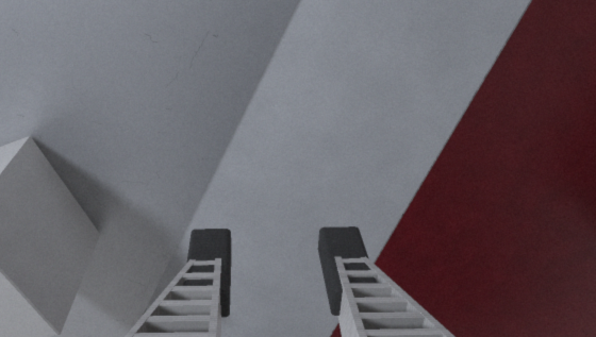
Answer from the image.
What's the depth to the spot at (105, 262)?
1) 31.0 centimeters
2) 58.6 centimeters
1)
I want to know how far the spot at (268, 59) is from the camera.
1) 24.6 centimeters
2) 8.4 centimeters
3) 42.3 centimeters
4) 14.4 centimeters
1)
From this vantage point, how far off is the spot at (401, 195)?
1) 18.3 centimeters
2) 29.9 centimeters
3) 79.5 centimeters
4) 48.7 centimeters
2)
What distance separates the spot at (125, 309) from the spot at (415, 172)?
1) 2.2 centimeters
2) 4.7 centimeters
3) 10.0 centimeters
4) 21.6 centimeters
4)
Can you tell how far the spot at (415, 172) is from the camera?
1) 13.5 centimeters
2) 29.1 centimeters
2)
